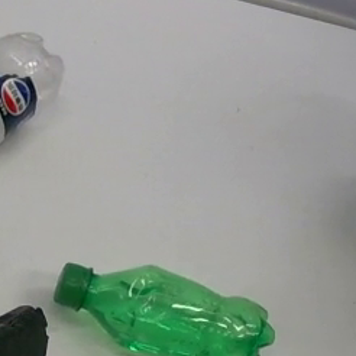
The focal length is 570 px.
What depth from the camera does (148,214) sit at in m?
0.493

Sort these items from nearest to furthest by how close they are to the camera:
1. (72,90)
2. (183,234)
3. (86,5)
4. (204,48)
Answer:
1. (183,234)
2. (72,90)
3. (86,5)
4. (204,48)

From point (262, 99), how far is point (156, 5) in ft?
0.532

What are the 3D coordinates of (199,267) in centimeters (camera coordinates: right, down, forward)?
(1.8, 7.7, 48.3)

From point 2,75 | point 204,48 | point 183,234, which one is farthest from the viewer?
point 204,48

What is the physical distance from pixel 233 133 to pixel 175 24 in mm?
158

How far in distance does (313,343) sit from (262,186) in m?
0.170

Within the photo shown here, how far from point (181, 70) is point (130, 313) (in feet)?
1.052

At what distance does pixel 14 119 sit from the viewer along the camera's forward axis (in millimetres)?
450

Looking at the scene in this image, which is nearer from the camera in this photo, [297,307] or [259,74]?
[297,307]

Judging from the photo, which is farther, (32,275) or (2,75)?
(2,75)

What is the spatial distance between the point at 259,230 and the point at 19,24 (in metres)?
0.299

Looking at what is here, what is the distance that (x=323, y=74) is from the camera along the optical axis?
2.484 ft

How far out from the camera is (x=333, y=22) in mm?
882

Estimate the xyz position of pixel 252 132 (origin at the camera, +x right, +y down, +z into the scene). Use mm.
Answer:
(81, -48, 619)

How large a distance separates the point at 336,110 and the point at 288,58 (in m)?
0.091

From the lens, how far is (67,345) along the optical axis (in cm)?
39.4

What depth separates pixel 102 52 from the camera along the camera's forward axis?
0.590 metres

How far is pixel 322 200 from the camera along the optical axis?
1.989 ft

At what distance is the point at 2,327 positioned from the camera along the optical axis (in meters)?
0.120

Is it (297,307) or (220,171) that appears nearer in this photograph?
(297,307)

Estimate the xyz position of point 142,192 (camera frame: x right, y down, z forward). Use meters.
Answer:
(-0.030, 0.014, 0.504)

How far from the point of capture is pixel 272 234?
21.35 inches
